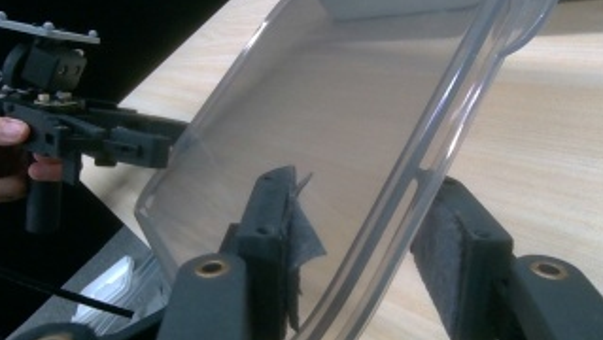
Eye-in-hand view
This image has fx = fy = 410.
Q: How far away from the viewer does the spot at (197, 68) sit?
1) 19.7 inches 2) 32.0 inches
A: 1)
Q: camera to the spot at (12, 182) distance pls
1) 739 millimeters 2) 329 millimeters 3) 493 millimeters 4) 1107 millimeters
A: 2)
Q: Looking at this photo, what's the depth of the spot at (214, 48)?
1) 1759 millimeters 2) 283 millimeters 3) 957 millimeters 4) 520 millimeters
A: 4)
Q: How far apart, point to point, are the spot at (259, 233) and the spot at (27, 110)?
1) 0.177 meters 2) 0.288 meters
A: 2)
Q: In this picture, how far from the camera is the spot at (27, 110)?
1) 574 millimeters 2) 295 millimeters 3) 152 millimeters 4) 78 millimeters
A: 2)
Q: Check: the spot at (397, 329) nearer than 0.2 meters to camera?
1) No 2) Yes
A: 2)
